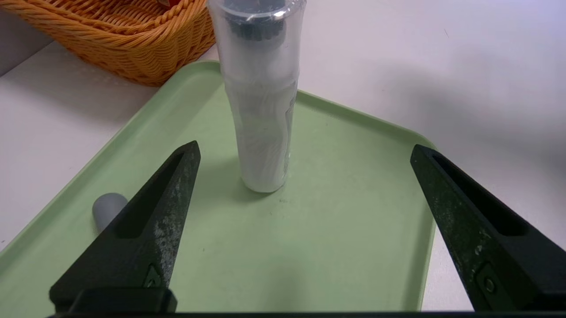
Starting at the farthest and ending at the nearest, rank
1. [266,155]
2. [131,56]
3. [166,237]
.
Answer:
[131,56], [266,155], [166,237]

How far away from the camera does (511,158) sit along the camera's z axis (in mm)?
264

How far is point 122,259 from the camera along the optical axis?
67 millimetres

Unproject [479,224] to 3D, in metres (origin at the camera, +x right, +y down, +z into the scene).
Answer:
(0.054, 0.017, 0.078)

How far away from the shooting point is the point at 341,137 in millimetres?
268

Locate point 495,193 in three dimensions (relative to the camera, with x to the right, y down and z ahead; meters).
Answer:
(0.184, 0.028, 0.244)

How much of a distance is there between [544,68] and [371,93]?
0.22m

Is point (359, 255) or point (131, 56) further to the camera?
point (131, 56)

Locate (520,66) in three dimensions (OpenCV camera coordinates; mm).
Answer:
(281, -112, 333)

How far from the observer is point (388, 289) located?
0.652ft

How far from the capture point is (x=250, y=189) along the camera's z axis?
0.775 ft

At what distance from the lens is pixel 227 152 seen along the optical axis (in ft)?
0.83

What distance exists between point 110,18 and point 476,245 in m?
0.41

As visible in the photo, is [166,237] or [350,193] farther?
[350,193]

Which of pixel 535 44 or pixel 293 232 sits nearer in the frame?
pixel 293 232

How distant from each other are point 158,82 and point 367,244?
9.83 inches

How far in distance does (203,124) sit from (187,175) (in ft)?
0.57

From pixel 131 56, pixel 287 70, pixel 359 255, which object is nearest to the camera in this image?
pixel 287 70

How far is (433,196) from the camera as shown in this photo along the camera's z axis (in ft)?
0.34

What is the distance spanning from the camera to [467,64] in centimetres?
33.2

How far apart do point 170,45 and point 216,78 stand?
0.229ft

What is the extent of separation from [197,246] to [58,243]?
10.2 cm

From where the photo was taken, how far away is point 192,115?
276 mm
